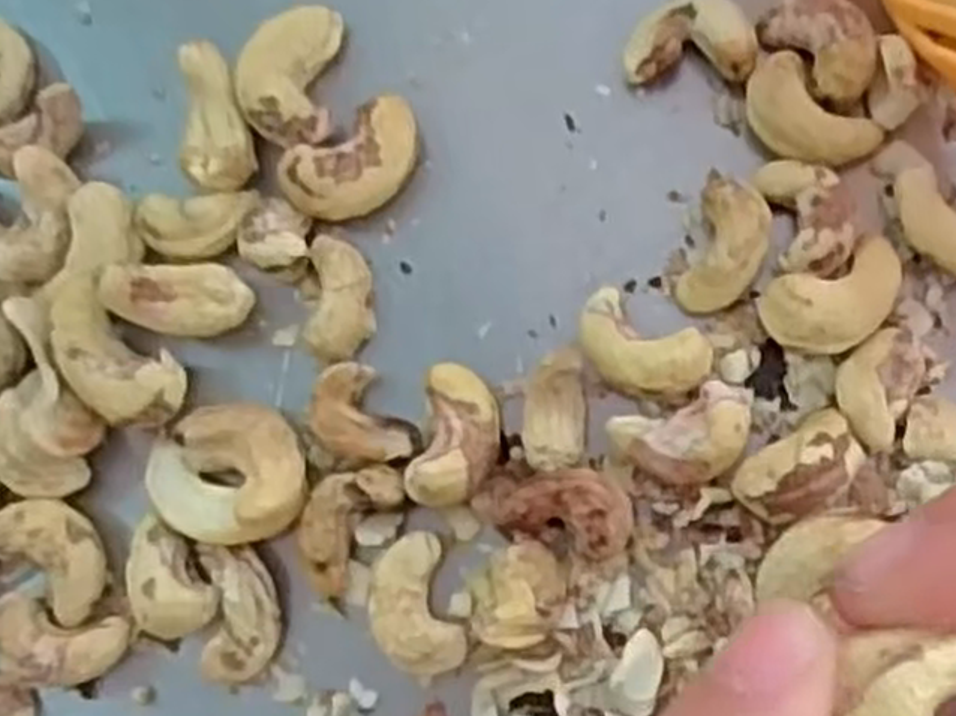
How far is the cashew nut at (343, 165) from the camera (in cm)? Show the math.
Edges: (288, 202), (419, 127)
Physical size ≈ 2.8 cm
Size in pixels = sqrt((419 - 288)^2 + (202 - 127)^2) = 151 px
Focal length ≈ 1200 px
Distance = focal length * physical size / size in pixels = 1200 * 2.8 / 151 = 22.3 cm
